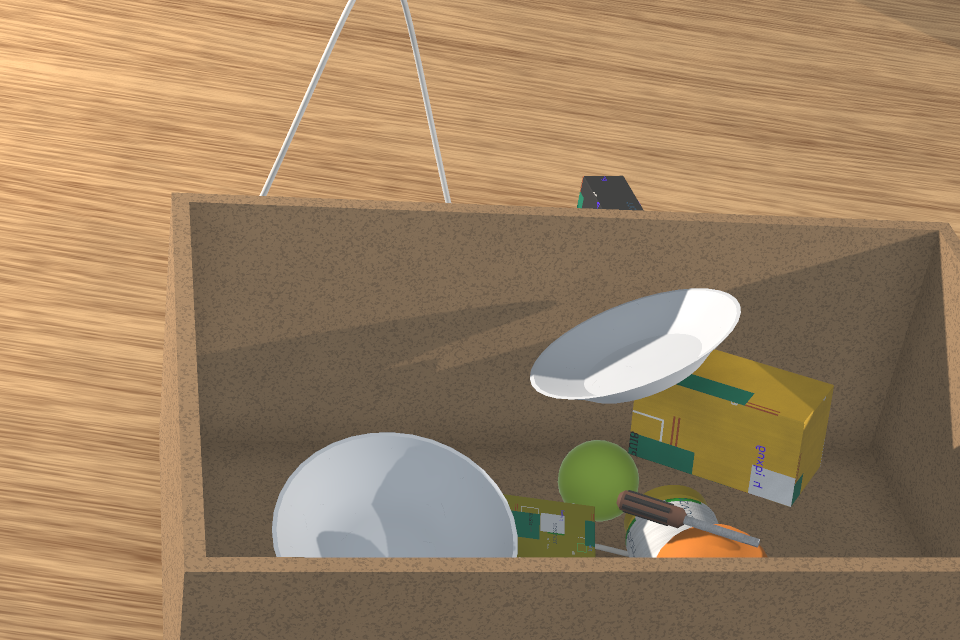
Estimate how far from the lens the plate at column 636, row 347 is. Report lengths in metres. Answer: Around 1.40 m
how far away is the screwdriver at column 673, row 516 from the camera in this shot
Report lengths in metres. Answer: Around 1.23 m
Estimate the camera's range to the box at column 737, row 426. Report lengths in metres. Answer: Around 1.35 m
